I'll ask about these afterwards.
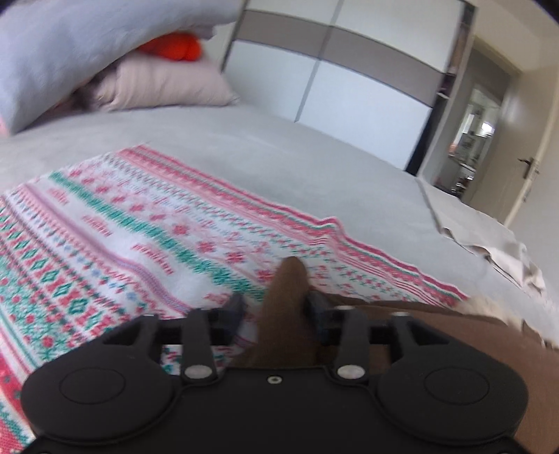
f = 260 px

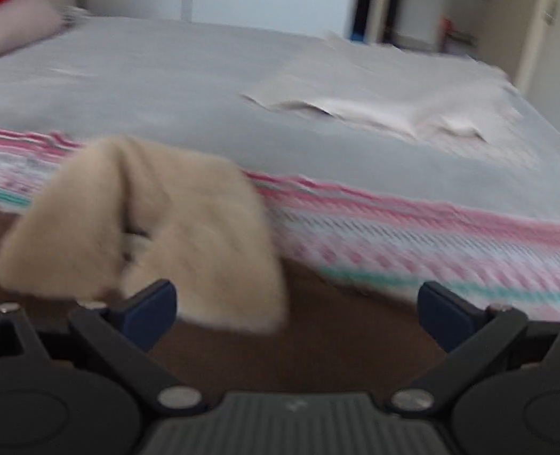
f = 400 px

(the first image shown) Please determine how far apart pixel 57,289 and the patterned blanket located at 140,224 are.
Taking depth into account, pixel 57,289 and the patterned blanket located at 140,224 are 9.4 cm apart.
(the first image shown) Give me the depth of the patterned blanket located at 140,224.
The distance from the camera to the patterned blanket located at 140,224 is 19.6 cm.
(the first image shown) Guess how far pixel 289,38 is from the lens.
Looking through the camera, pixel 289,38 is about 142.7 cm away.
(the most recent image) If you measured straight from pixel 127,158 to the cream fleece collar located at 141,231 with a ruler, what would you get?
Taking depth into account, pixel 127,158 and the cream fleece collar located at 141,231 are 8.1 cm apart.
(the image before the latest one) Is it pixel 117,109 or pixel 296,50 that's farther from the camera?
Out of pixel 117,109 and pixel 296,50, the one further from the camera is pixel 296,50.
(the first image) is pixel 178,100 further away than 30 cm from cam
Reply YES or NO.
YES
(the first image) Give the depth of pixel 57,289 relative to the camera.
The camera is separated from pixel 57,289 by 11.5 cm.
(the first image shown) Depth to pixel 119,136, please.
Pixel 119,136 has a depth from the camera of 34.7 cm.
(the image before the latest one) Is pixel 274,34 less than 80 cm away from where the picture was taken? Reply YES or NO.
NO
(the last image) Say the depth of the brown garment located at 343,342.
From where the picture was taken, the brown garment located at 343,342 is about 26.5 cm away.
